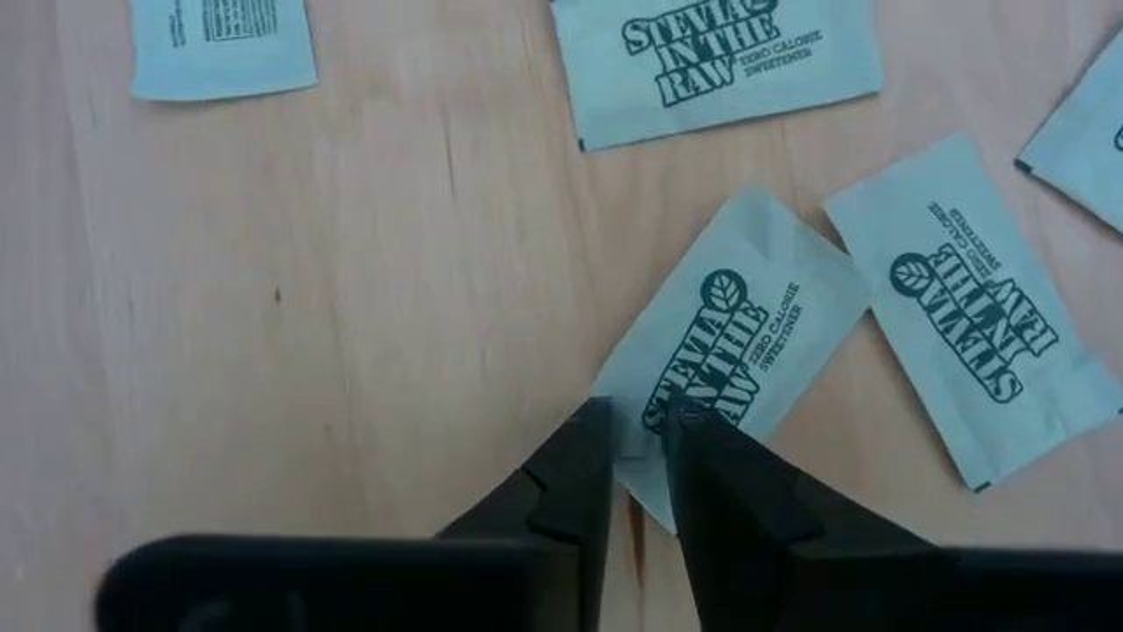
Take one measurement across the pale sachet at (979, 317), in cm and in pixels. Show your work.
Actual size ≈ 5.1 cm
Edge pixels: (896, 165), (1051, 449)
Apparent size = sqrt((1051 - 896)^2 + (449 - 165)^2) = 324 px
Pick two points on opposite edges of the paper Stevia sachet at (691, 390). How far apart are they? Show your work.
Actual size ≈ 4.9 cm
Edge pixels: (621, 481), (815, 232)
Apparent size = sqrt((815 - 621)^2 + (481 - 232)^2) = 316 px
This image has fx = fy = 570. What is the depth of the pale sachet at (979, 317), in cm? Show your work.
Distance = focal length * actual size / apparent size = 570 * 5.1 / 324 = 9.0 cm
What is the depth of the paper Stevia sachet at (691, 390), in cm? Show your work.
Distance = focal length * actual size / apparent size = 570 * 4.9 / 316 = 8.8 cm
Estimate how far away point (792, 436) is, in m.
0.087
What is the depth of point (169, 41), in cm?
9.5
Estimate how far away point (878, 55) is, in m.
0.095
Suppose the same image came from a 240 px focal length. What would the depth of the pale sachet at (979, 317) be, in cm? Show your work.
Distance = focal length * actual size / apparent size = 240 * 5.1 / 324 = 3.8 cm
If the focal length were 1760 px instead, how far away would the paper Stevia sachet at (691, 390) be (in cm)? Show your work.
Distance = focal length * actual size / apparent size = 1760 * 4.9 / 316 = 27.3 cm
